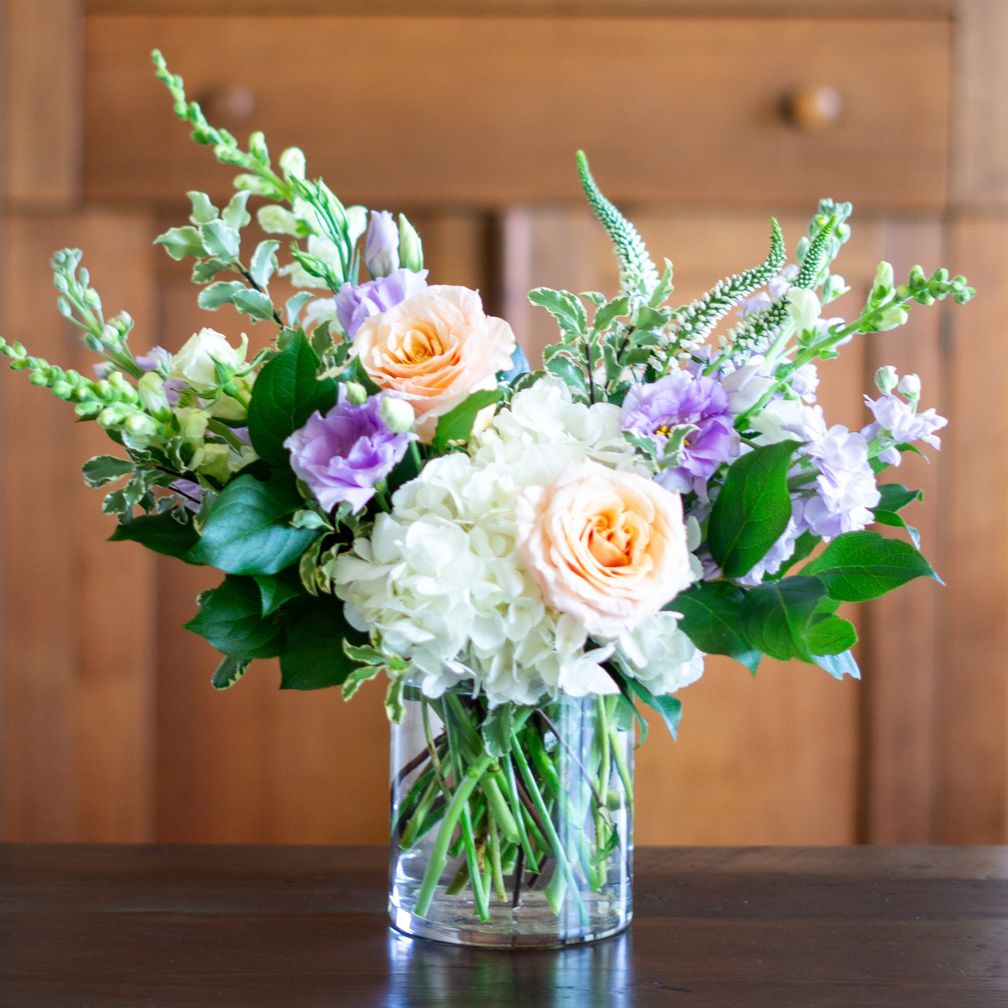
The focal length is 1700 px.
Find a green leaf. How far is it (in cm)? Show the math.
Location: (867, 565)
Edges: (802, 569), (928, 563)
Apparent size = √((928 − 802)² + (569 − 563)²) = 126 px
True size ≈ 6.7 cm
Depth = focal length × true size ÷ apparent size = 1700 × 6.7 ÷ 126 = 90.4 cm
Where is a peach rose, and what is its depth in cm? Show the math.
Location: (603, 545)
Edges: (526, 489), (673, 596)
Apparent size = √((673 − 526)² + (596 − 489)²) = 182 px
True size ≈ 8.8 cm
Depth = focal length × true size ÷ apparent size = 1700 × 8.8 ÷ 182 = 82.2 cm
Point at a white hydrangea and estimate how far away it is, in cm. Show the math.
Location: (476, 563)
Edges: (434, 695), (548, 378)
Apparent size = √((548 − 434)² + (695 − 378)²) = 337 px
True size ≈ 16.8 cm
Depth = focal length × true size ÷ apparent size = 1700 × 16.8 ÷ 337 = 84.7 cm
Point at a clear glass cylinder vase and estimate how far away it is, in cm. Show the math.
Location: (510, 820)
Edges: (470, 693), (544, 946)
Apparent size = √((544 − 470)² + (946 − 693)²) = 264 px
True size ≈ 14.1 cm
Depth = focal length × true size ÷ apparent size = 1700 × 14.1 ÷ 264 = 90.8 cm
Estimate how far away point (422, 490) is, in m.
0.85
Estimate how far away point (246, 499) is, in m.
0.85
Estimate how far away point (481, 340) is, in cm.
85.0
